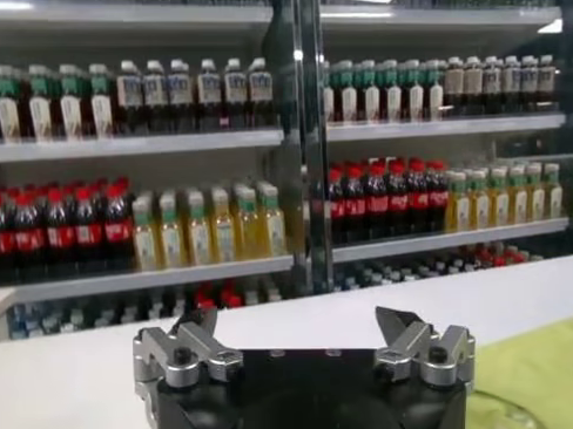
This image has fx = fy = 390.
Question: What's the distance from my viewpoint to point (68, 95) (metres)? Round it.
Answer: It's about 0.94 m away.

Question: When you look at this picture and think about how far things are from the camera, which would you say is nearer, point (516, 283) or point (494, 220)?
Answer: Point (516, 283) is in front.

Question: Given point (33, 232) and point (327, 109), return the one farther from the camera.
Answer: Point (327, 109), by depth.

Question: quick q: point (525, 90) under 2 m from the cam? Reply YES or NO.
Answer: YES

Question: Looking at this photo, what's the depth of point (11, 318) (metres)? Round it.
Answer: Looks like 1.08 m.

